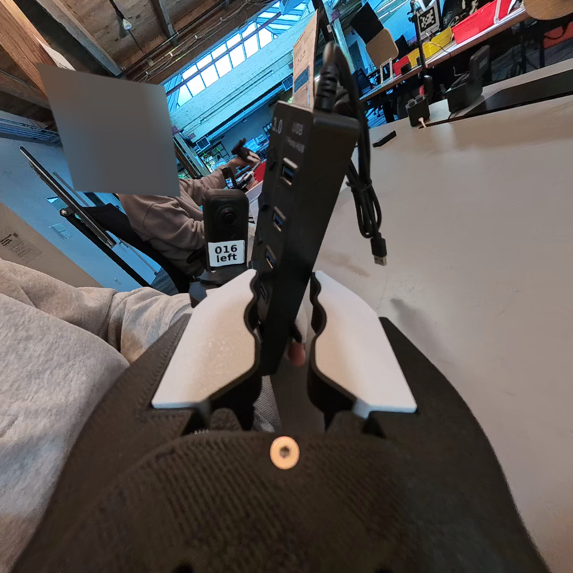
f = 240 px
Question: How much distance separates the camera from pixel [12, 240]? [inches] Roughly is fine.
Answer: ~119 inches

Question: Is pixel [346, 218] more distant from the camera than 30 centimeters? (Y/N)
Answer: Y

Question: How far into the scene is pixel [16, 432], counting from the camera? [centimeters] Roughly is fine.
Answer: ~17 centimeters

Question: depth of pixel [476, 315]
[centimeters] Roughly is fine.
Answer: ~19 centimeters

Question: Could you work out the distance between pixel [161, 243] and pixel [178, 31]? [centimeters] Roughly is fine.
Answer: ~589 centimeters

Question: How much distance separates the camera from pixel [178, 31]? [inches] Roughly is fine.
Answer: ~176 inches

